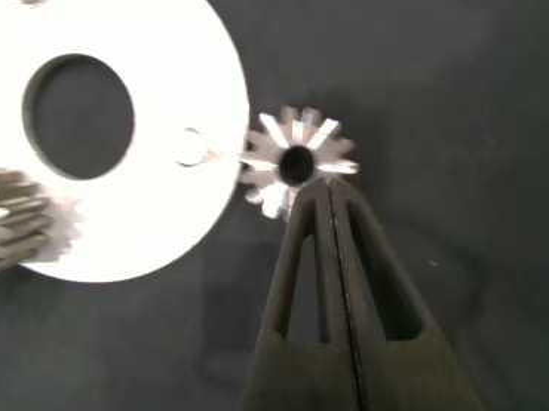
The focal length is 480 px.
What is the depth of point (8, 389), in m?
0.228
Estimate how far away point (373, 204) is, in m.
0.197
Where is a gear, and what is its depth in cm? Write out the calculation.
Pixel: (297, 152)
Edges: (249, 183), (338, 123)
Size in pixels = √((338 - 249)² + (183 - 123)²) = 107 px
Physical size ≈ 3.8 cm
Distance from the camera = focal length × physical size / size in pixels = 480 × 3.8 / 107 = 17.0 cm
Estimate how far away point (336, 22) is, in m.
0.186
